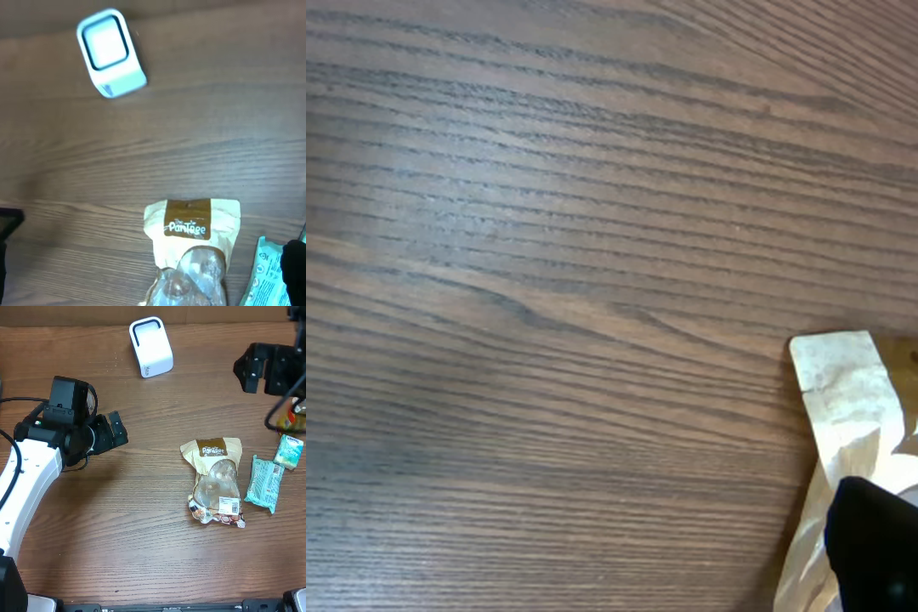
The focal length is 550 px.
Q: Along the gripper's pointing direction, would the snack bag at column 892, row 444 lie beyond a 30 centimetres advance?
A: no
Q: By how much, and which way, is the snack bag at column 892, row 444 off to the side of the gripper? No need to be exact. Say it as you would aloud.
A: right by sixteen centimetres
